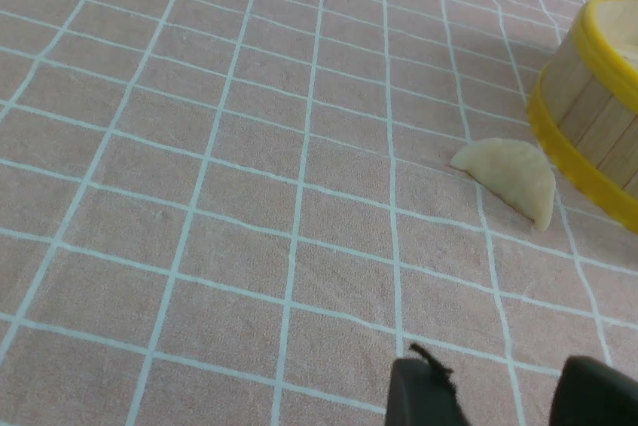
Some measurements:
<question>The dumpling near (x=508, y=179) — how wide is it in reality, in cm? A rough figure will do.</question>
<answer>6 cm</answer>
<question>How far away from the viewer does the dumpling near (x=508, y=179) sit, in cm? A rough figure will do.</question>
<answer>38 cm</answer>
